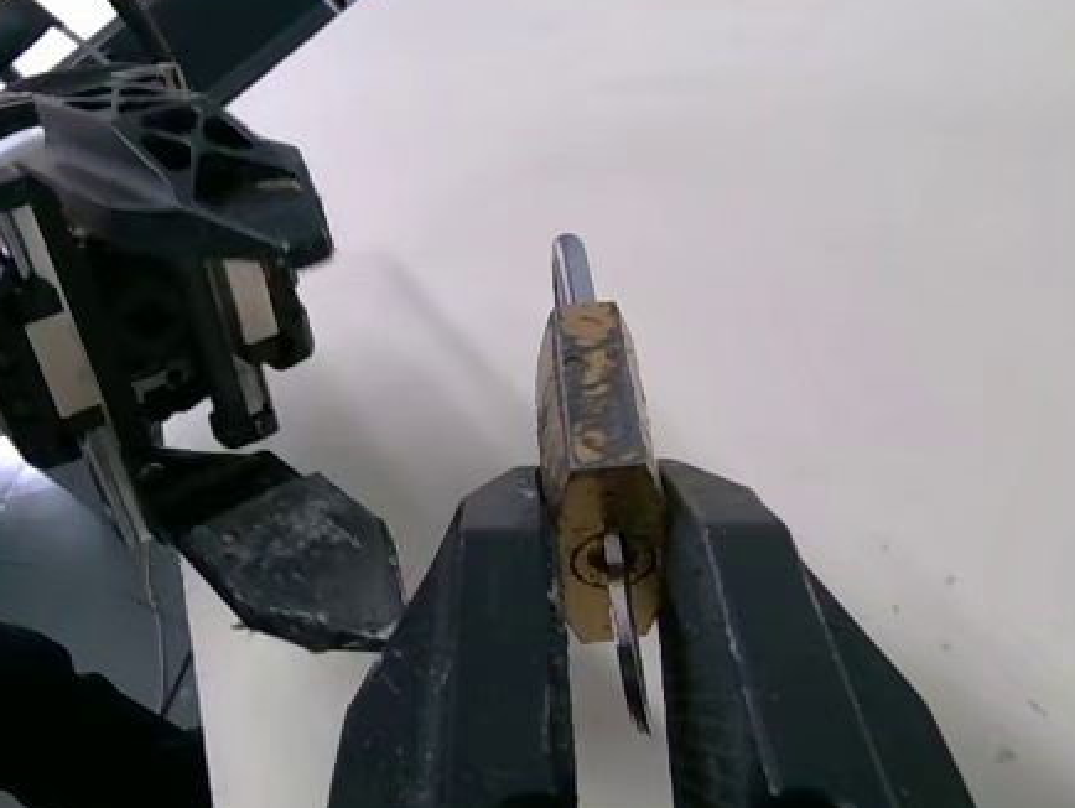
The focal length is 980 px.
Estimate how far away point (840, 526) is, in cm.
20.4
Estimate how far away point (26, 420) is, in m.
0.174
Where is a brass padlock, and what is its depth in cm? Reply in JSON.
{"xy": [598, 452], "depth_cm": 8.9}
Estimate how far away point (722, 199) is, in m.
0.298
